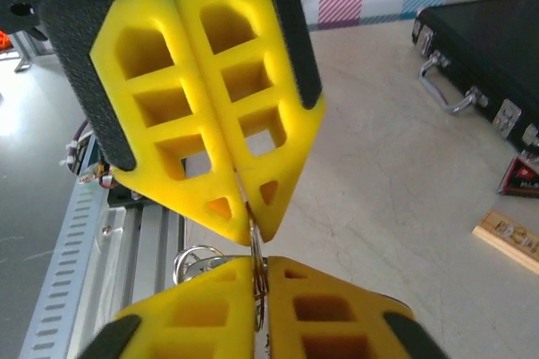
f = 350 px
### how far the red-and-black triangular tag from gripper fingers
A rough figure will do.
roughly 40 cm

